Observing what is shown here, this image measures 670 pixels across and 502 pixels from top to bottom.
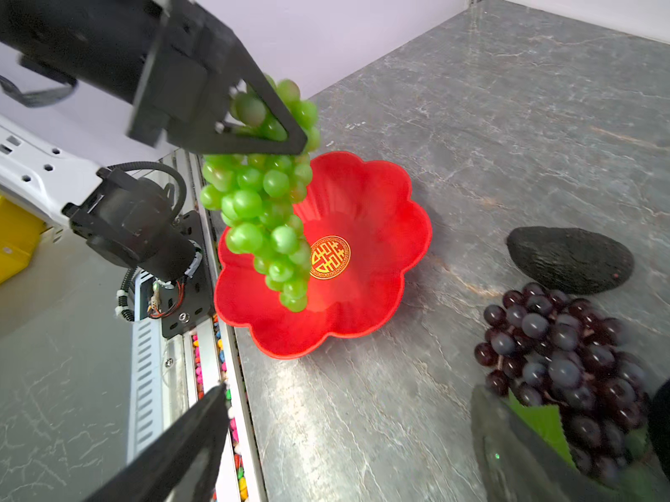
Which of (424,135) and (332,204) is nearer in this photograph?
(332,204)

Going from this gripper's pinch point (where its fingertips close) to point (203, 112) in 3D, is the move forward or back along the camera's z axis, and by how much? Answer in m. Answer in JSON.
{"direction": "forward", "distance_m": 0.053}

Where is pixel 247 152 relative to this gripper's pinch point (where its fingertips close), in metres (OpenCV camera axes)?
(-0.057, -0.105, 0.080)

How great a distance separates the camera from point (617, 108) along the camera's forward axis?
345mm

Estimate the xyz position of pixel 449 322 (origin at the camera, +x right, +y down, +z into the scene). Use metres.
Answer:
(0.116, 0.067, 0.281)

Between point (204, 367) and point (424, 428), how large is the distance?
0.820 feet

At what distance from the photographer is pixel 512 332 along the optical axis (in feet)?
0.772

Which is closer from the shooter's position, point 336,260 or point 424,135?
point 336,260

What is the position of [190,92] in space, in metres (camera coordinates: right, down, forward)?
(-0.070, -0.073, 0.138)

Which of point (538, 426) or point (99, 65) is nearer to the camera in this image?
point (99, 65)

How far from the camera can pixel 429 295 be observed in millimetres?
301

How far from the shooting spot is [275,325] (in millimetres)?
308

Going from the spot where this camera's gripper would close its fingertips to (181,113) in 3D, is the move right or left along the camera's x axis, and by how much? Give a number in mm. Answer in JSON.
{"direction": "left", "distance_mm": 79}

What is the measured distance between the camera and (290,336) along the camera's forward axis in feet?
0.957

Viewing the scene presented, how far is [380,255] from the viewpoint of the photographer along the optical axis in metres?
0.337

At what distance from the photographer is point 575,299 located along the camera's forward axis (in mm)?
233

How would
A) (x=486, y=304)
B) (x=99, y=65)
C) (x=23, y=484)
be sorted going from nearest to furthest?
(x=99, y=65), (x=486, y=304), (x=23, y=484)

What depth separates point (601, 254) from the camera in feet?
0.726

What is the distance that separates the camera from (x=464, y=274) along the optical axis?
300mm

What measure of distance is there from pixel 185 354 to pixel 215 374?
5.6 cm

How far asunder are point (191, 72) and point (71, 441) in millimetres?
418

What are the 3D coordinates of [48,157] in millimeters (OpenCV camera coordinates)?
(-282, -86, 288)

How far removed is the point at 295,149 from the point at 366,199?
19.2 cm

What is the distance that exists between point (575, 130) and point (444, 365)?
0.336 m

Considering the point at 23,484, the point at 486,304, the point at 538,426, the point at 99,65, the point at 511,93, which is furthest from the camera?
the point at 511,93

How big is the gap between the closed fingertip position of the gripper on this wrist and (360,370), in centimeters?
20.0

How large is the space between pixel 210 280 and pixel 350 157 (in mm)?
251
